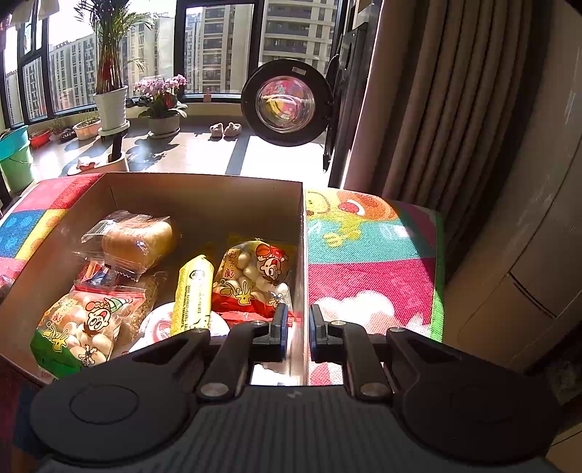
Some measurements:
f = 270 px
The surface at <210, 320> sits 16.1 cm from the camera.
The range from the camera to the surface at <266, 96> is 132.6 cm.
Out of the surface at <311, 121> and the surface at <285, 164>, closest to the camera is the surface at <311, 121>.
